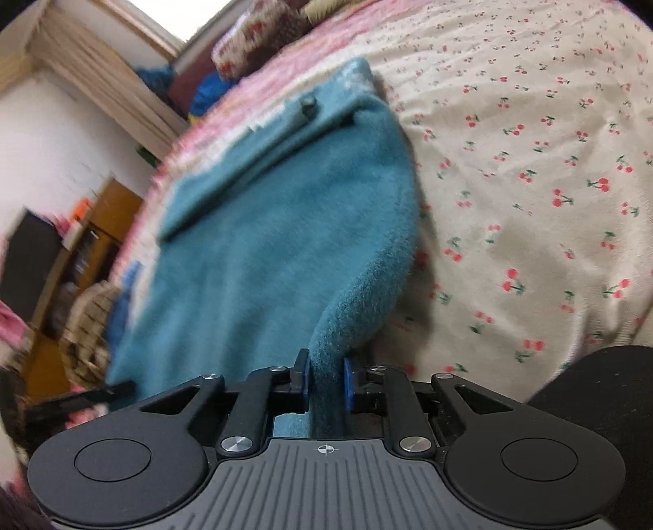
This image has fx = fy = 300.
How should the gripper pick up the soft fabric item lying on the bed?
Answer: Pinch a fold or edge of the fabric gently and lift slowly so it doesn't snag or drag the sheet along.
how far away is the spot at pixel [525, 354] from the camera in this shot
In cm, please. Digits only.
Answer: 14.0
please estimate depth for the spot at pixel [517, 251]
In cm, please. Digits only.
Answer: 15.9
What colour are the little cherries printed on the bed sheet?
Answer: Red
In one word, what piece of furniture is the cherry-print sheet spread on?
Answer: Bed
How far back from the lens is the spot at pixel [134, 297], in cm? Digits only.
Answer: 51.7
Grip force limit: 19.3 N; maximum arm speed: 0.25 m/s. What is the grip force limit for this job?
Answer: 19.3 N
Quick one: depth of the wooden cabinet near [102, 228], in cm? Digits only.
Answer: 124.7
